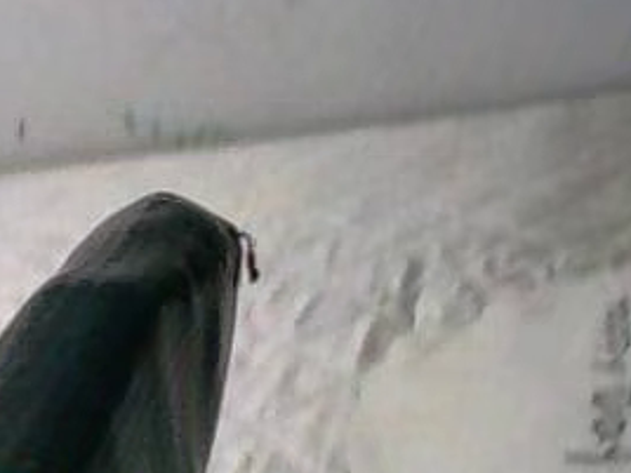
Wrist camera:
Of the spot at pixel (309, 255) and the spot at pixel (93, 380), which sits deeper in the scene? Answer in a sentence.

The spot at pixel (309, 255) is the farther one.

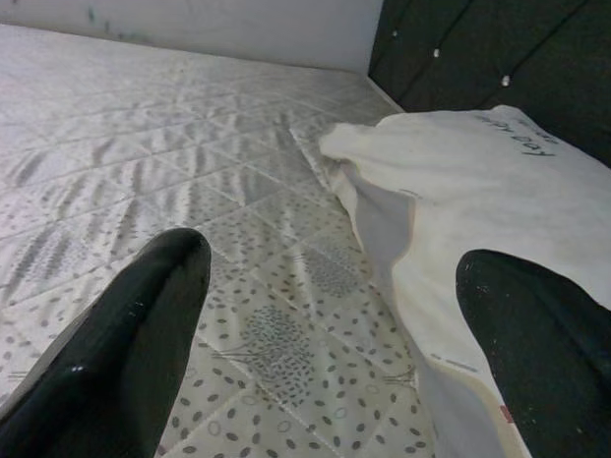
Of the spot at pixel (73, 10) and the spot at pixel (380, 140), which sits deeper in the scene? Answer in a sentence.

The spot at pixel (73, 10) is the farther one.

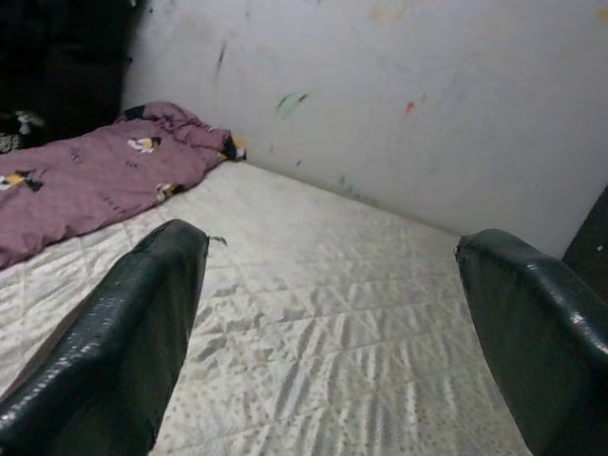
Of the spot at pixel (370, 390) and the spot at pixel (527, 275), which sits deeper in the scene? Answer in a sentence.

The spot at pixel (370, 390) is the farther one.

